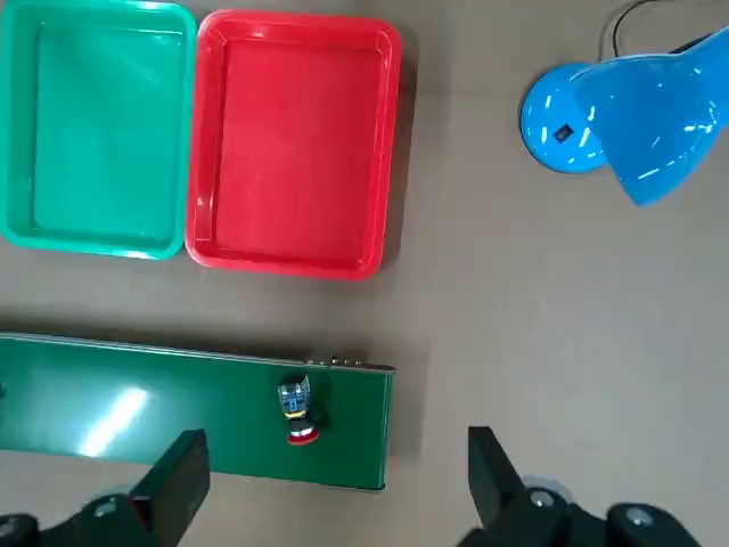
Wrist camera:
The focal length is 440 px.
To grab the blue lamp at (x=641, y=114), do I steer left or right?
Right
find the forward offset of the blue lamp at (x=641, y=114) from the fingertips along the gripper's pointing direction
14.6 cm
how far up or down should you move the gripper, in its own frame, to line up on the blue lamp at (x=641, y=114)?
Up by 14.3 cm
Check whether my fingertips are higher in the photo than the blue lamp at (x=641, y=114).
No
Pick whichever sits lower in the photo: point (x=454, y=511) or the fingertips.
Point (x=454, y=511)
